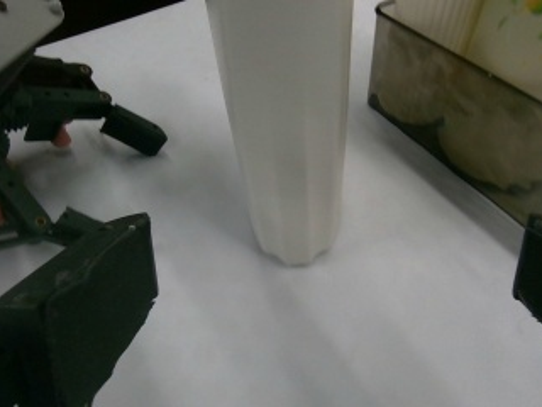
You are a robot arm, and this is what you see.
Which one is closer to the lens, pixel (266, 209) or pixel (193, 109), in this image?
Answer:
pixel (266, 209)
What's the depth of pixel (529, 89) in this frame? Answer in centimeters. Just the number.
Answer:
17.2
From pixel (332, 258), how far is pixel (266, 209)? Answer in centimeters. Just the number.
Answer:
5.7
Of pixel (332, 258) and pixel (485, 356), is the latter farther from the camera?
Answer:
no
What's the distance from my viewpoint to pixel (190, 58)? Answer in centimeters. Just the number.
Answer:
35.5
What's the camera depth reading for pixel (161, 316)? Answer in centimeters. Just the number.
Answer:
20.4
